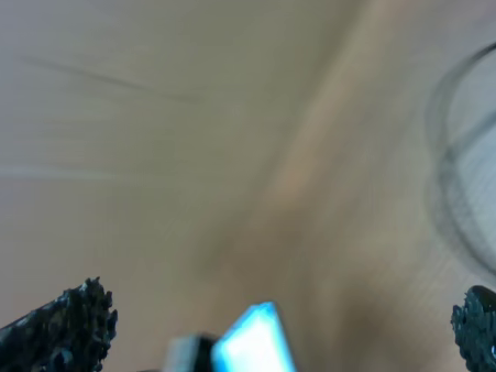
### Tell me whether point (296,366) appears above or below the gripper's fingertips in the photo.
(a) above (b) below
b

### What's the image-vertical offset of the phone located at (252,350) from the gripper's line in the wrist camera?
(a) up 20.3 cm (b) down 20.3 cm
b

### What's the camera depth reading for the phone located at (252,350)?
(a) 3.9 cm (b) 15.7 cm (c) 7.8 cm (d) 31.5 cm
d

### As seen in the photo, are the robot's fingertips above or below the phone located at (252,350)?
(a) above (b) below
a

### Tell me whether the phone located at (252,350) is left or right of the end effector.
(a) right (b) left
b

